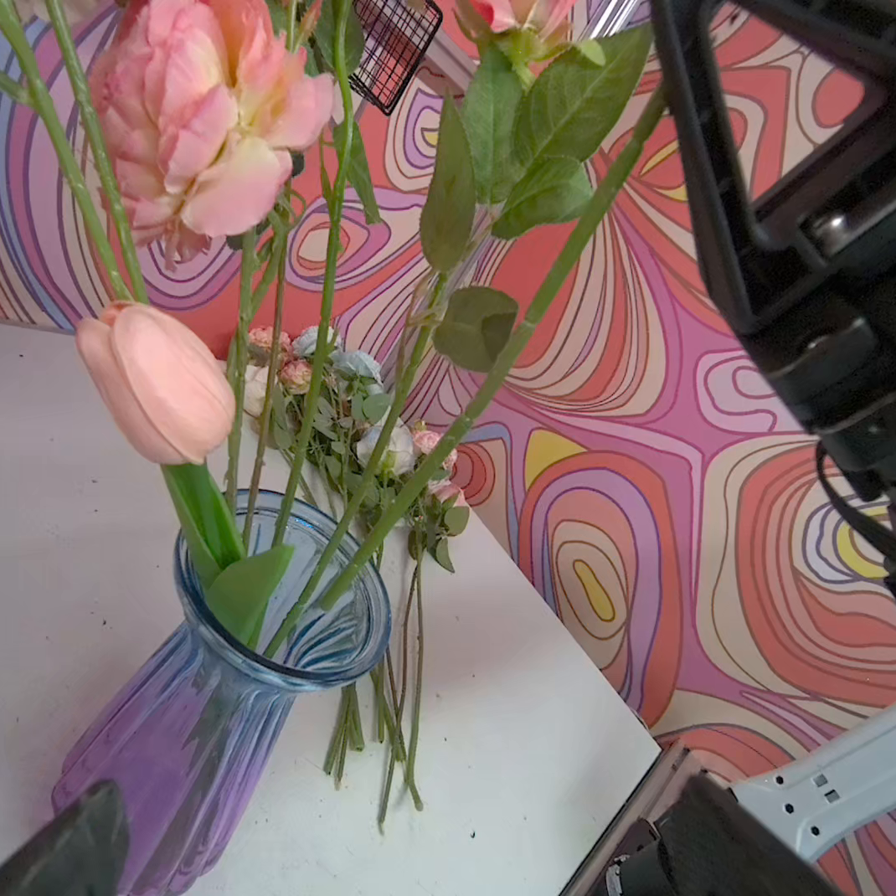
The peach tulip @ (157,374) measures 3.2cm across.
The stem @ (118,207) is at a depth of 17.0cm.
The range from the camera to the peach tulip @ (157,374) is 15.5cm.
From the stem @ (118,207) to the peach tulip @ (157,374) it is 5.6cm.
